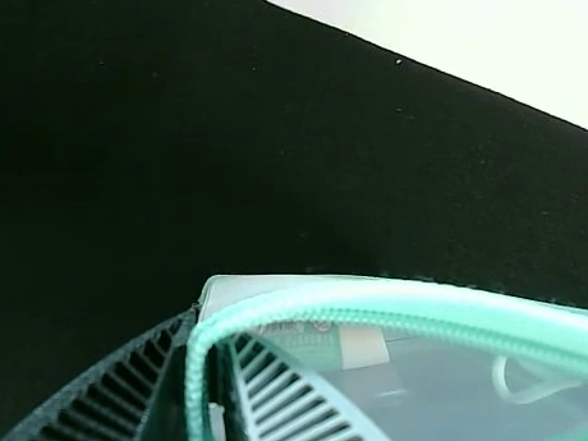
Input: How far is the spot at x=284, y=183 from me, looking through this camera? Report lengths in millimeters.
Output: approx. 303 mm
Input: How far is the spot at x=526, y=270 from me, looking through this camera? Report lengths in millimeters.
Output: approx. 323 mm
Input: How far is the spot at x=156, y=35 from me, looking through this camera? Report lengths in millimeters.
Output: approx. 302 mm
Input: How far is the spot at x=67, y=312 from me, looking through this camera? Report lengths in millimeters.
Output: approx. 258 mm
Input: How far is the spot at x=247, y=242 from me, looking through this camera? Report lengths in millimeters.
Output: approx. 290 mm
Input: How far is the spot at x=147, y=133 from me, looking through this camera? Report lengths in millimeters.
Output: approx. 291 mm
Input: How much distance separates the camera from the spot at x=178, y=215? Report lengths in millimeters.
Output: approx. 285 mm
Input: Measure how far the spot at x=284, y=183 and the spot at x=247, y=242 are from each other. Report lengths in millimeters.
Output: approx. 38 mm
